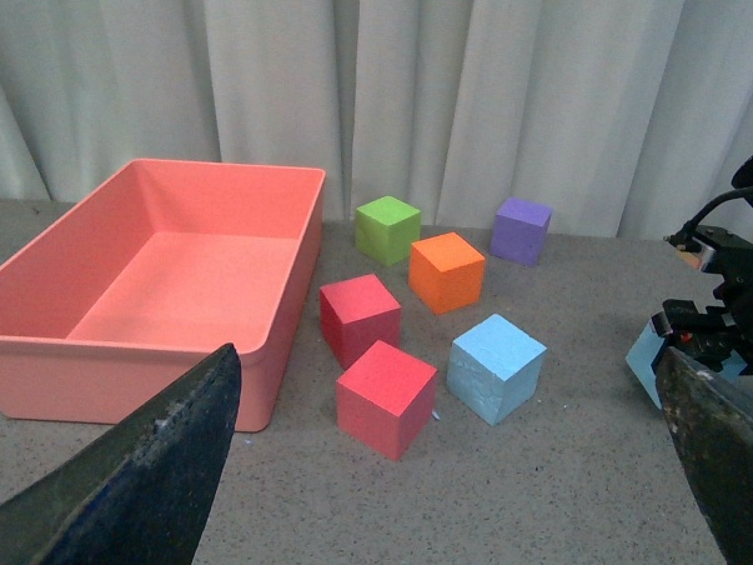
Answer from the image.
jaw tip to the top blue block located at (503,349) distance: 339 mm.
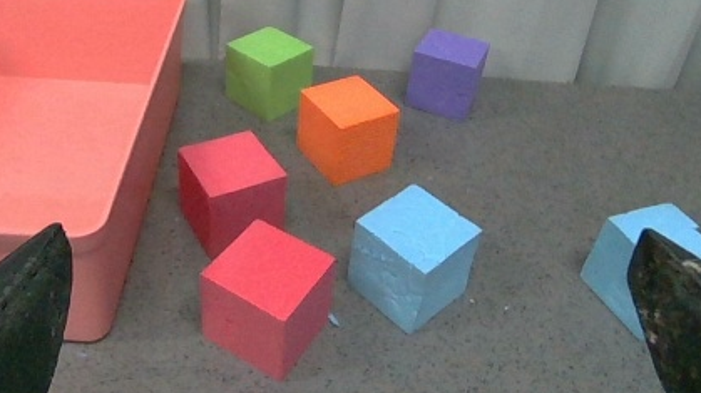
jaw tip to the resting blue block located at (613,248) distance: 411 mm.
